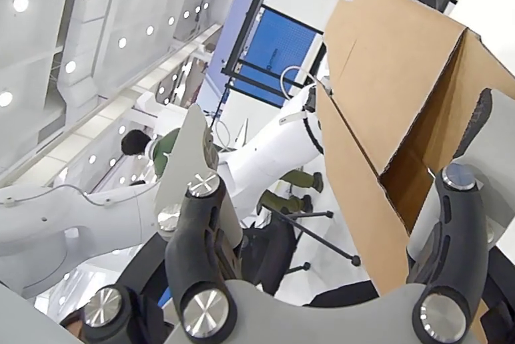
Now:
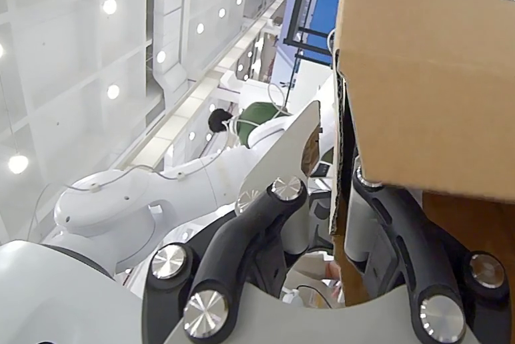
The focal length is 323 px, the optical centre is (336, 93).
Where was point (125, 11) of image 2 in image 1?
[38, 11]
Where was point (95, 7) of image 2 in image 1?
[3, 1]
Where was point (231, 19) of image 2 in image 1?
[159, 38]
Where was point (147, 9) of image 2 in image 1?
[64, 13]
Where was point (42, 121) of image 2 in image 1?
out of view
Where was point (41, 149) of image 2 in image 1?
out of view
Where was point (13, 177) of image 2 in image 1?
out of view
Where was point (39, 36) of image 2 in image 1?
out of view
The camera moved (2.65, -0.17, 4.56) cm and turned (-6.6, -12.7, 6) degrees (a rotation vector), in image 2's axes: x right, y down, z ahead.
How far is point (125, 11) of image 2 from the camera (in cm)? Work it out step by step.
Same point in image 1: (38, 11)
Lens distortion: too large to triangulate
Depth ≈ 385.8 cm
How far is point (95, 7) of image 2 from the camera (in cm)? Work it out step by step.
Same point in image 1: (3, 1)
Lens distortion: too large to triangulate
Depth ≈ 340.0 cm
